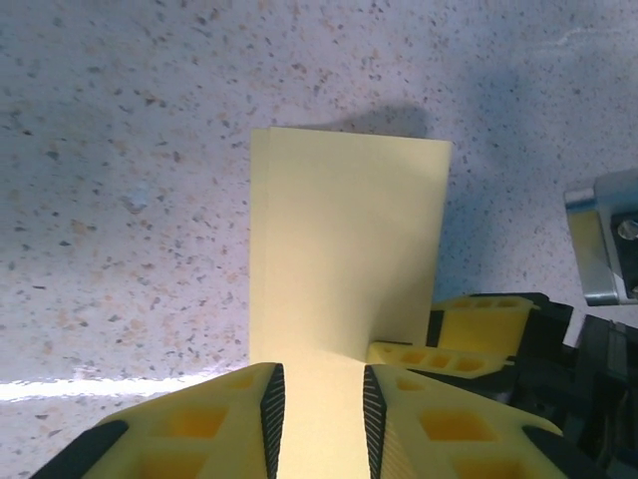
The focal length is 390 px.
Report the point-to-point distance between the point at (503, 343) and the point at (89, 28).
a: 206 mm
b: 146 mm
a
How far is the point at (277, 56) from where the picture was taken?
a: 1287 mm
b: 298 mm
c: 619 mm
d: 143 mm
d
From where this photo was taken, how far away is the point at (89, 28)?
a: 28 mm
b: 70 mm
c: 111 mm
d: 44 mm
c
